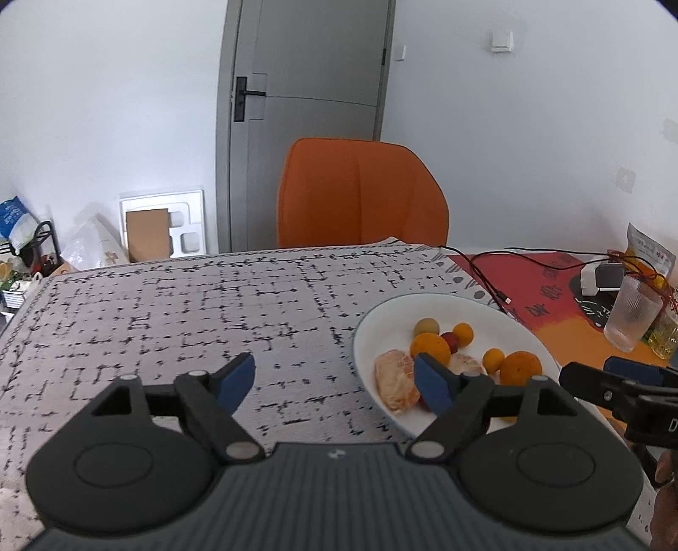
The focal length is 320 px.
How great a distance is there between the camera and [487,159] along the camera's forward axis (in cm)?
97.7

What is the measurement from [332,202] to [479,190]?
2.114ft

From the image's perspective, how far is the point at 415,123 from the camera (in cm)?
133.7

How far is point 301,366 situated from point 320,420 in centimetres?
6.1

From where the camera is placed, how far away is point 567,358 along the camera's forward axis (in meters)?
0.327

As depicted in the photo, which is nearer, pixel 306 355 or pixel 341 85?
pixel 306 355

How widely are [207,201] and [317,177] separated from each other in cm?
107.1

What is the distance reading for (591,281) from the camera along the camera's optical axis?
1.540 feet

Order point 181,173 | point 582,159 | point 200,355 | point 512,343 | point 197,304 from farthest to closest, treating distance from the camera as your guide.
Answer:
point 181,173
point 582,159
point 197,304
point 512,343
point 200,355

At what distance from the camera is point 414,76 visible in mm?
1266

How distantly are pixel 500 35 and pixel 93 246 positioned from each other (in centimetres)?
193.0

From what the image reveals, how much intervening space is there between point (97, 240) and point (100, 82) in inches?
32.37

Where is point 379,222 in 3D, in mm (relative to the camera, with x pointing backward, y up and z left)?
(-819, 160, -115)

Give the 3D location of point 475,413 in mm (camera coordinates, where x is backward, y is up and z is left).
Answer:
(-73, -34, -37)

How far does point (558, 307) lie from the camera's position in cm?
44.2

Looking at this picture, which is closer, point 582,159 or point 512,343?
point 512,343

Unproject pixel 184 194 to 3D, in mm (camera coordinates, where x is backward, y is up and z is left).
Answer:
(-1446, 456, 783)

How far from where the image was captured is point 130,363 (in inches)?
9.79

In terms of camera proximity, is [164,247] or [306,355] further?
[164,247]

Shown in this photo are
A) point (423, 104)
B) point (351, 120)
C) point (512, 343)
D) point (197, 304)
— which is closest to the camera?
point (512, 343)

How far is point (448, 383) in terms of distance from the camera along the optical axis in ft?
0.353

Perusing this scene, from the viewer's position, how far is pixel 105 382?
22.1 cm

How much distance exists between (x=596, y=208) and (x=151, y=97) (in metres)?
1.835
